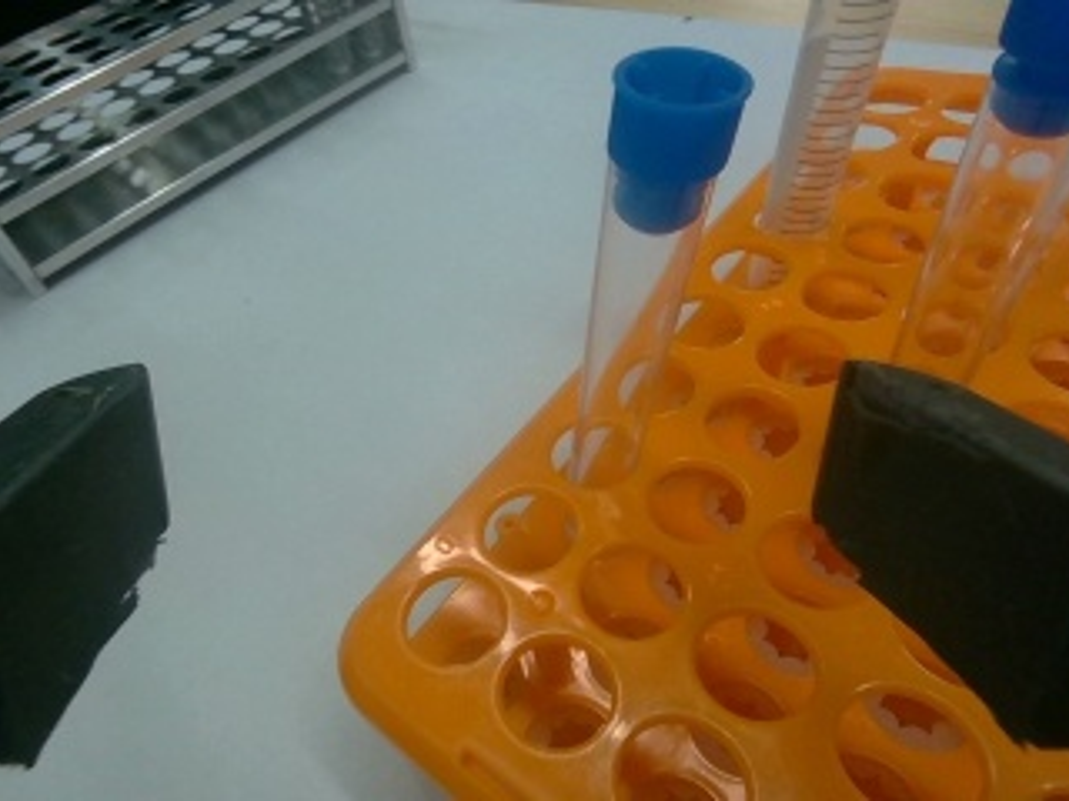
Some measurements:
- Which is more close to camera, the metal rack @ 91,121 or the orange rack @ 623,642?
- the orange rack
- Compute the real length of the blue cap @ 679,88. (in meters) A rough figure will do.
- 0.02 meters
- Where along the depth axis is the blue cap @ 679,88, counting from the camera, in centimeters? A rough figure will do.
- 9 centimeters
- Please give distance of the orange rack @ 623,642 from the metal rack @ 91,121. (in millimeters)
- 332 millimeters
